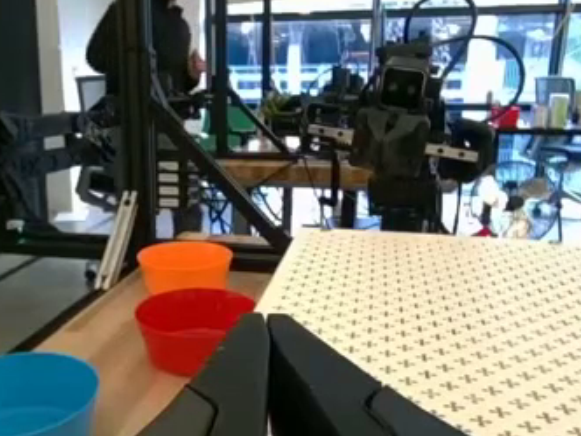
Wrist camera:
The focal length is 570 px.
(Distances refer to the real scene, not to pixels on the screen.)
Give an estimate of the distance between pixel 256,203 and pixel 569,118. 426.4 cm
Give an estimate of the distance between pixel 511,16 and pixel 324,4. 144.3 cm
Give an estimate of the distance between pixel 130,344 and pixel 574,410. 42.7 cm
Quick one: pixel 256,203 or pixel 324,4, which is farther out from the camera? pixel 324,4
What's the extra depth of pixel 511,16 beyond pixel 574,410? 448.1 cm
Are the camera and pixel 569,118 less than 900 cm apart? yes
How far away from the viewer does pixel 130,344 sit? 55.0 cm
